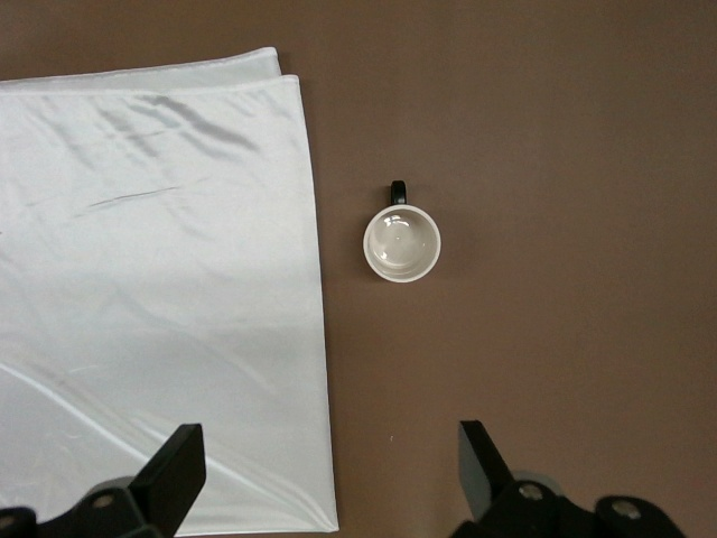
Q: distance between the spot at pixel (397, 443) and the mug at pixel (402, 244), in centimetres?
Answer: roughly 30.1 cm
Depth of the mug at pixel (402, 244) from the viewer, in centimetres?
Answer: roughly 61.1 cm
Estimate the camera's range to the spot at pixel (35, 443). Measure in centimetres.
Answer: roughly 66.6 cm
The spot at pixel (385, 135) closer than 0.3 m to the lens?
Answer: no
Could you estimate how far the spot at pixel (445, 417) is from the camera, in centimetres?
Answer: roughly 64.7 cm
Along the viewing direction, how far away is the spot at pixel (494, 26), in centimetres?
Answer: roughly 57.3 cm
